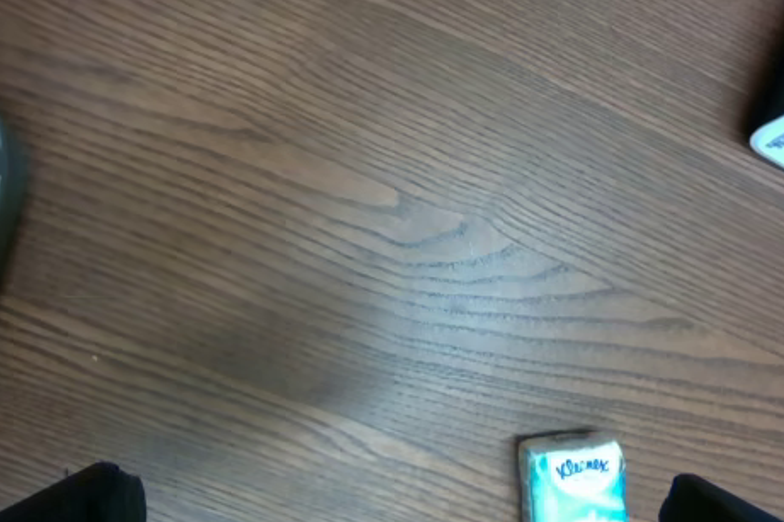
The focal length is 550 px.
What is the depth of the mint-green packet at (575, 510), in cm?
28.0
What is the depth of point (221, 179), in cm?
27.9
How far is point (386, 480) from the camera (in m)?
0.300
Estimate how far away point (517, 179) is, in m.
0.300
